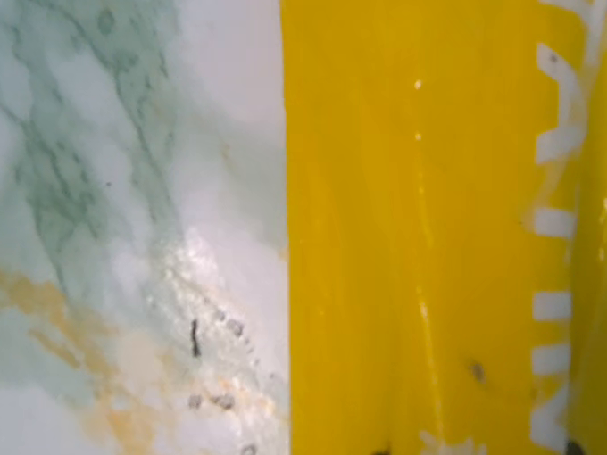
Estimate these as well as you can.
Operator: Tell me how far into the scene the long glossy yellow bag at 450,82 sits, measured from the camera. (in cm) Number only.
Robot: 7.9
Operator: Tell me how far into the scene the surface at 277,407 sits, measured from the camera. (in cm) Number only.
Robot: 13.5
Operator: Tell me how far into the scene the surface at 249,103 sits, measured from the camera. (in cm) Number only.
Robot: 13.4
